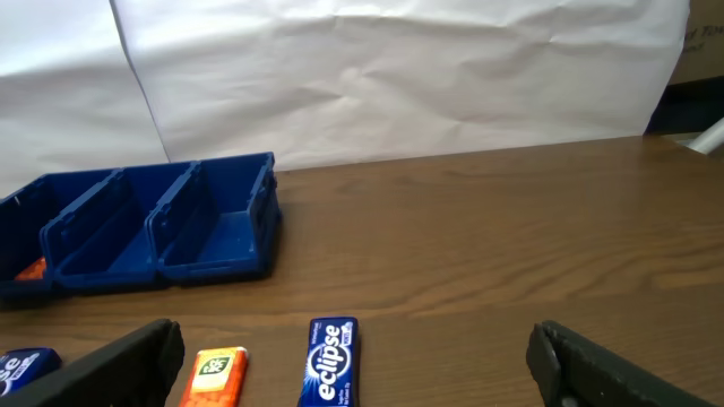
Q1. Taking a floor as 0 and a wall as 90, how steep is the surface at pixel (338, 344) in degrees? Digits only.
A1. 3

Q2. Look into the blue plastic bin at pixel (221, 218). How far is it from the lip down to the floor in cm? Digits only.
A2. 7.9

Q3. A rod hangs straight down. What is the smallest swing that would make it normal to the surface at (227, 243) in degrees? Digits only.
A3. 1

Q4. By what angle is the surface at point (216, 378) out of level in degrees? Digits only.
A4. 2

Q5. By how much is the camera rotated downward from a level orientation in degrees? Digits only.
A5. 29

